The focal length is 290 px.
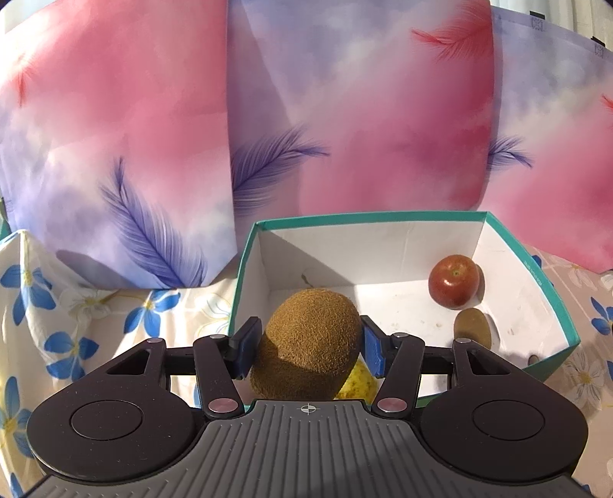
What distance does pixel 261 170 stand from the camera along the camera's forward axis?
0.36m

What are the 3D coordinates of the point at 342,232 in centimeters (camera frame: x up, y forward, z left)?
(2.3, 32.3, -4.1)

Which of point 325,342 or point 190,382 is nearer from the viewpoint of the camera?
point 325,342

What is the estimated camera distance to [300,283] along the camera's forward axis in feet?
1.22

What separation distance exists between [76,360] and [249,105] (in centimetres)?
40.1

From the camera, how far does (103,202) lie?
0.31 m

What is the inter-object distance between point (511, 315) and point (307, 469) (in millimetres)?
322

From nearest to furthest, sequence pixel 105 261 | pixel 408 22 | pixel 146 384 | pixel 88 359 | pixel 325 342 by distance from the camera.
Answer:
1. pixel 146 384
2. pixel 325 342
3. pixel 408 22
4. pixel 88 359
5. pixel 105 261

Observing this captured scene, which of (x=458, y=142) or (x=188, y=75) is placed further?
(x=458, y=142)

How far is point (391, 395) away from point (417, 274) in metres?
0.32

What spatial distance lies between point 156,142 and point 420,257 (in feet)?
1.17

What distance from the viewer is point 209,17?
226 millimetres

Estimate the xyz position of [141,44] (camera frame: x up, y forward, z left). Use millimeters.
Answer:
(241, 223, 191)

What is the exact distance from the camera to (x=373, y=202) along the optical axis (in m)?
0.41

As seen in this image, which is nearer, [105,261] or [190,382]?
[190,382]

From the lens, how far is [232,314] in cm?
21.2

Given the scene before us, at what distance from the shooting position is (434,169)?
39.0 centimetres

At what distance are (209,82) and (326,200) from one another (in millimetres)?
226

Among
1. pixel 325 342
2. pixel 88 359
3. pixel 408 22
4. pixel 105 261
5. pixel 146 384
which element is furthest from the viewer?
pixel 105 261

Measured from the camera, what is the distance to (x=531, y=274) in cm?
22.8

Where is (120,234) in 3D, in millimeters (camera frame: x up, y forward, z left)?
(26, 337, 258)

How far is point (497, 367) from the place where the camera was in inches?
2.64
